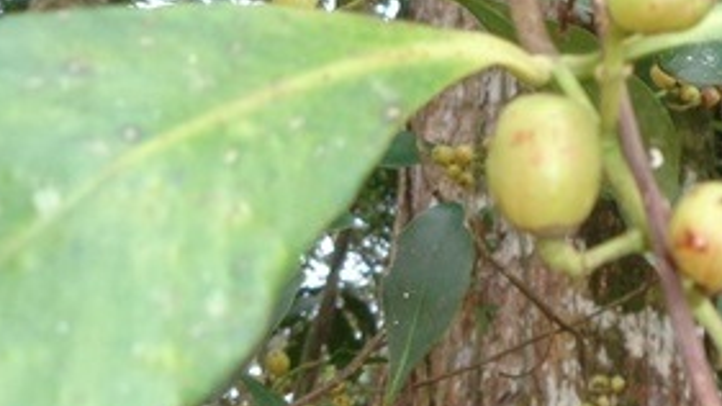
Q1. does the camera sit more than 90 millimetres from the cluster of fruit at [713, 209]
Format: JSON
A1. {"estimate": true}

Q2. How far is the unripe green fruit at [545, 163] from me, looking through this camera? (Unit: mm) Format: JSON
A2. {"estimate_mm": 205}

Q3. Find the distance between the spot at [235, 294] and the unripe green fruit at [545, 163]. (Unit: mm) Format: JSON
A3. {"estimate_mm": 34}

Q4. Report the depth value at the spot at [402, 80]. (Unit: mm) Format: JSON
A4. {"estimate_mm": 211}

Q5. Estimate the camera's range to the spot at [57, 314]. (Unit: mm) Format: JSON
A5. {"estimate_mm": 181}

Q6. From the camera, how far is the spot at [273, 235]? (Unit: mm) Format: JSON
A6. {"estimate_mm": 193}

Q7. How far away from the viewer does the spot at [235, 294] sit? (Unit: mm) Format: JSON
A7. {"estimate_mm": 187}

